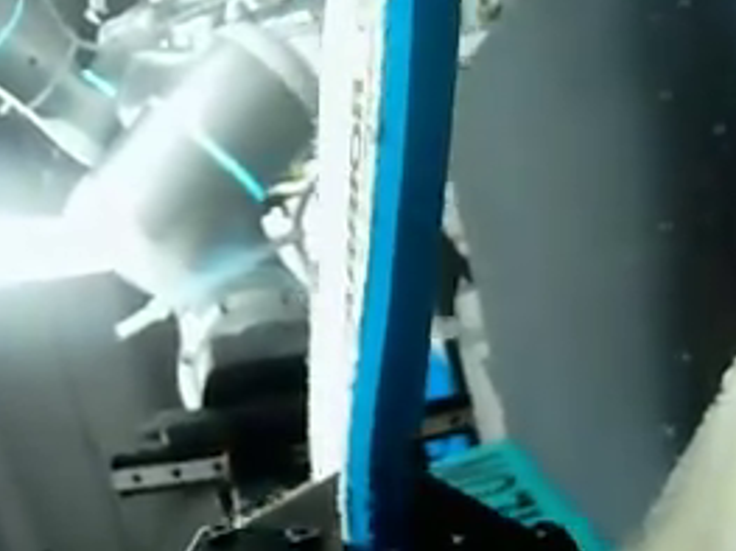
nearer the camera? the surface at (85,144) or the surface at (407,79)
Answer in a sentence. The closer one is the surface at (407,79).
What distance separates the surface at (373,462) from the camera, in metres? Answer in a sentence. The camera is 0.08m from the surface at (373,462).
Let me know the depth of the surface at (121,306). Use metres. Answer in a sentence. It's 4.56m away.
Need the closer of the surface at (1,532) and the surface at (40,437) to the camera. Answer in a sentence. It looks like the surface at (1,532) is nearer.
Give the depth of the surface at (43,362) relative to the camera. Use metres. Answer in a sentence. The depth is 3.26m.
